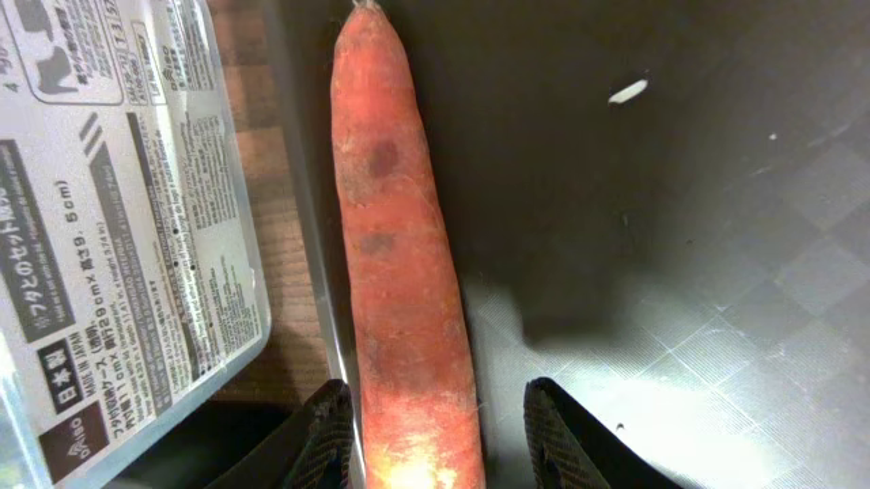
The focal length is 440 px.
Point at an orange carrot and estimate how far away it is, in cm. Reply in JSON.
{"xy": [422, 428], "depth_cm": 9.5}
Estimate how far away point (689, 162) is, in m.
0.09
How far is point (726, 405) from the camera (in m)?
0.10
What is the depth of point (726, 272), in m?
0.09
